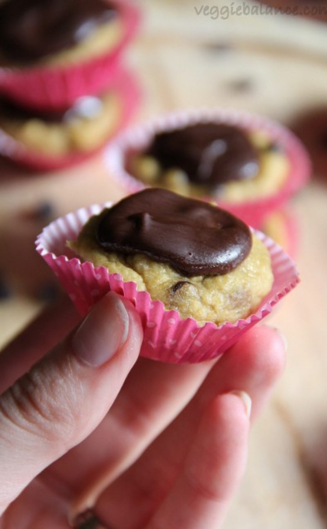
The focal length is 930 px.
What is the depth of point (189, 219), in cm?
19.2
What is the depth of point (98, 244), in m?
0.194
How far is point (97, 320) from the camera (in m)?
0.175
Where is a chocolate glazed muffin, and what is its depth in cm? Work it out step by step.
Position in the image: (181, 254)
Edge pixels: (89, 220), (270, 287)
Size in pixels = √((270 − 89)² + (287 − 220)²) = 193 px
Physical size ≈ 4.0 cm
Distance from the camera = focal length × physical size ÷ size in pixels = 930 × 4.0 ÷ 193 = 19.3 cm
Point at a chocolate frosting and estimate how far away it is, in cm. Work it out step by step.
Position in the image: (175, 232)
Edge pixels: (100, 218), (250, 247)
Size in pixels = √((250 − 100)² + (247 − 218)²) = 153 px
Physical size ≈ 3.1 cm
Distance from the camera = focal length × physical size ÷ size in pixels = 930 × 3.1 ÷ 153 = 18.8 cm
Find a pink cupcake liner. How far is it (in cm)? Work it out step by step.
Position in the image: (153, 312)
Edge pixels: (37, 251), (255, 323)
Size in pixels = √((255 − 37)² + (323 − 251)²) = 230 px
Physical size ≈ 4.8 cm
Distance from the camera = focal length × physical size ÷ size in pixels = 930 × 4.8 ÷ 230 = 19.4 cm
